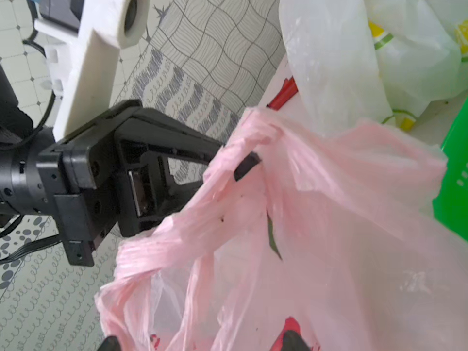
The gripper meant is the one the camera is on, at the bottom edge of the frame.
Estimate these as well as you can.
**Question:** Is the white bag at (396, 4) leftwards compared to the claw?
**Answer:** no

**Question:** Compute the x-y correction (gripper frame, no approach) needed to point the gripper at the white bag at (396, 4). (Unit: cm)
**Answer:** 19.4 cm to the right / 7.6 cm up

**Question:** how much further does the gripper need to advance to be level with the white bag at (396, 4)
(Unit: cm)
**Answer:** 29.1 cm

